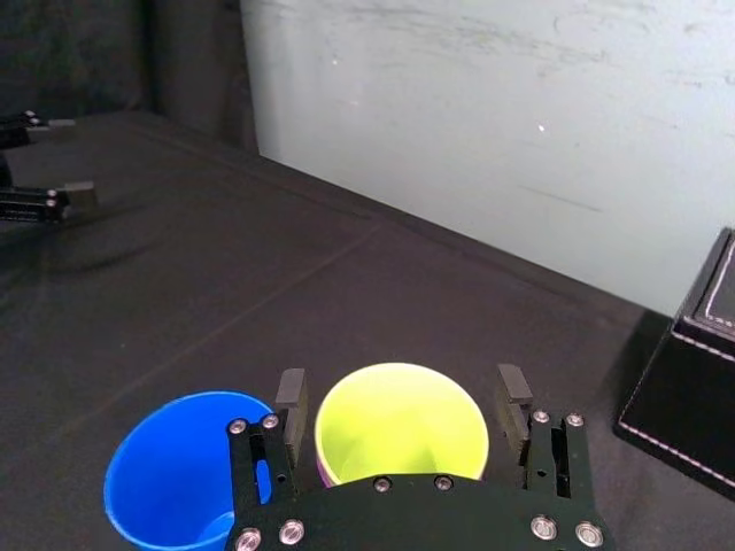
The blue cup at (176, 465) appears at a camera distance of 7.6 in.
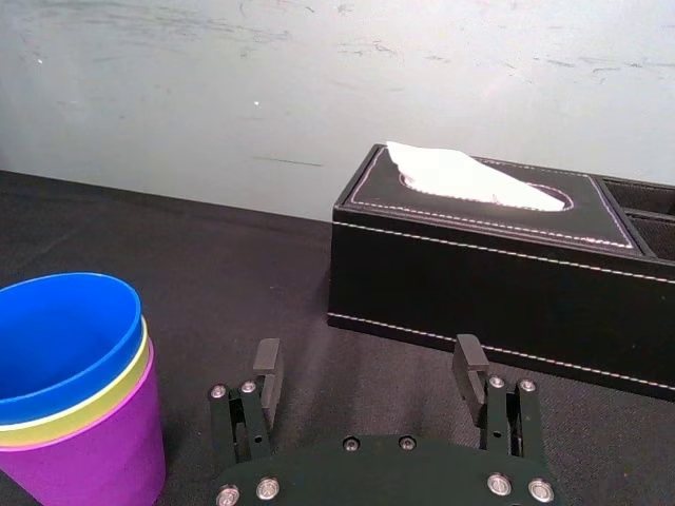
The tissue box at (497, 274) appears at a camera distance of 9.4 in.
